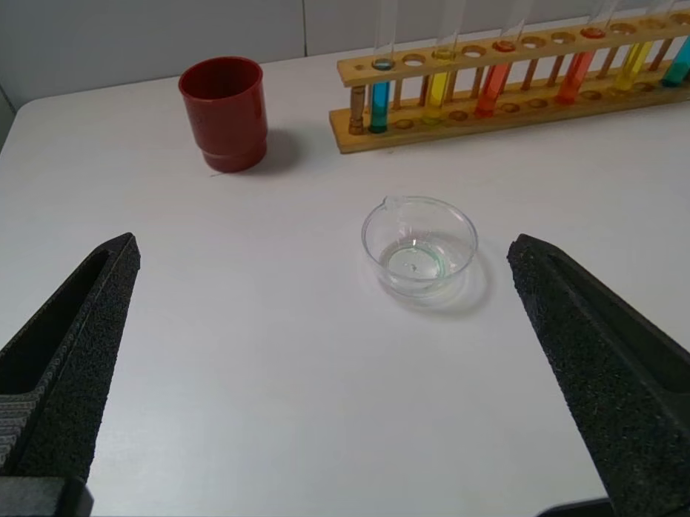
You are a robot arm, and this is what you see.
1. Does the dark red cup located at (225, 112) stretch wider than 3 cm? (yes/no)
yes
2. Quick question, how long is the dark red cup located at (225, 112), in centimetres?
close to 11.6 cm
